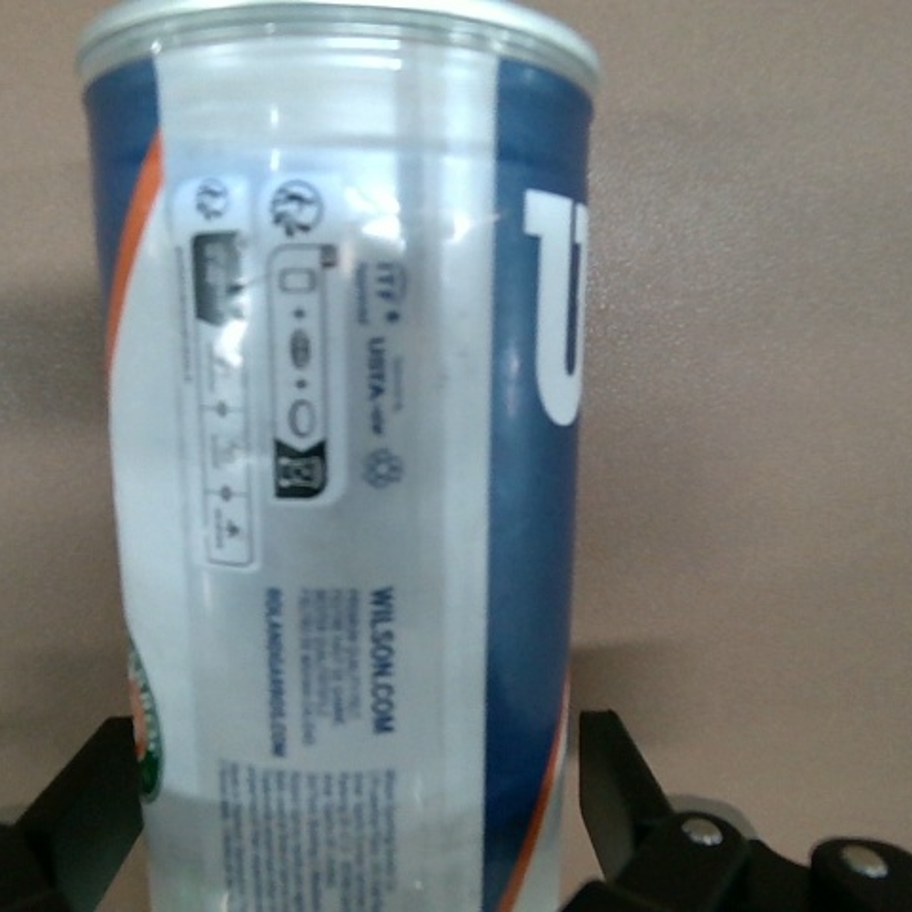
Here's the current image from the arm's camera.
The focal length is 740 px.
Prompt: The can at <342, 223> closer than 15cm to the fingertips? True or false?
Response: true

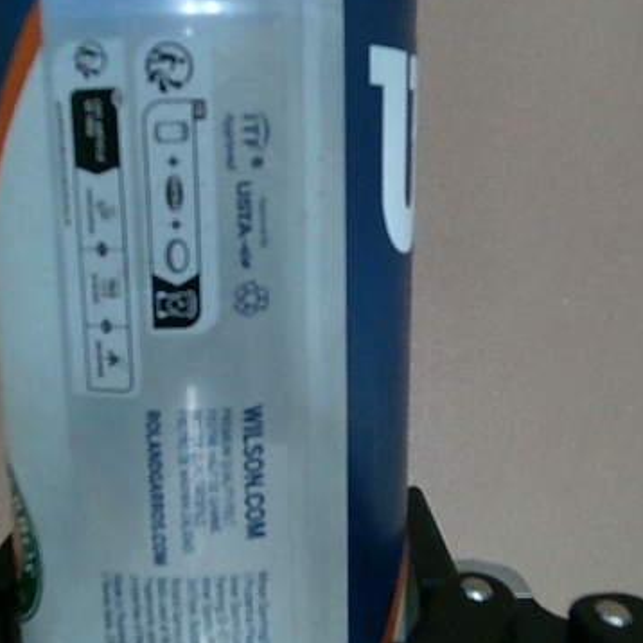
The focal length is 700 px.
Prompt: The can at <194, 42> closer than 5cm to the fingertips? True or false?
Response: false

